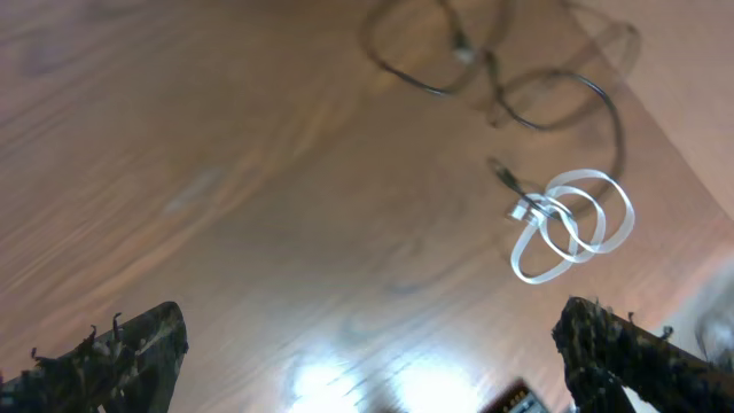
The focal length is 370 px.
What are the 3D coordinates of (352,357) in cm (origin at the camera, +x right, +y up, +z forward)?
(-1.3, -17.9, 43.6)

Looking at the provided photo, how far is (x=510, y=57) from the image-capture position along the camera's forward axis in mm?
462

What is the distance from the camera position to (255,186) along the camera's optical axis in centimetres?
43.2

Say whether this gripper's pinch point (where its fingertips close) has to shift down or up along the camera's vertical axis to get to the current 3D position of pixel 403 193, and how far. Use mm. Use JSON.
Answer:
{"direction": "up", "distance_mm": 49}

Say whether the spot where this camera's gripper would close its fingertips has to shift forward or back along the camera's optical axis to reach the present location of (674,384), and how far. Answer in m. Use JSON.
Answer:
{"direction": "back", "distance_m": 0.032}

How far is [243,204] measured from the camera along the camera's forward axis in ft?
1.412

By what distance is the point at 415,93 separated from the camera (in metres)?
0.451

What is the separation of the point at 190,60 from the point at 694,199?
0.651 m

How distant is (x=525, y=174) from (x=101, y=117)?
0.504 m

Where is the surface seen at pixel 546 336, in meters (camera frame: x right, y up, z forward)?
(0.226, -0.163, 0.456)

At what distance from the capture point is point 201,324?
1.387ft

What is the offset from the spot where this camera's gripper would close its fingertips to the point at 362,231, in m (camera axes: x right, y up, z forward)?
(0.000, 0.004, 0.346)

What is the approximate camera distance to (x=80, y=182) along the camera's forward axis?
416 millimetres

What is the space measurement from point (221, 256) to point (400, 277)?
0.209 m

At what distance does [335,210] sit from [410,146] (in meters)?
0.118

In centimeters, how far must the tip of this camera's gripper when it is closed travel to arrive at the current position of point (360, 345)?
36.6

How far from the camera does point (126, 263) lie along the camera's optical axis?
41.8 centimetres

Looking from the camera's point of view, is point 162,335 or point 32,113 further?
point 32,113

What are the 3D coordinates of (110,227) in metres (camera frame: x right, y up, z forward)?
(-0.286, -0.026, 0.417)

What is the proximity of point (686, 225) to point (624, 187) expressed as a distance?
9.8 cm

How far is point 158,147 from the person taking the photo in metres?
0.424

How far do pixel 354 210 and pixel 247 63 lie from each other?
0.701 feet

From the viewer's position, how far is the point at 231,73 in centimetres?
43.3

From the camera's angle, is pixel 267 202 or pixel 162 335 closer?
pixel 162 335

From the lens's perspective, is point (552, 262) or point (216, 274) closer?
point (216, 274)
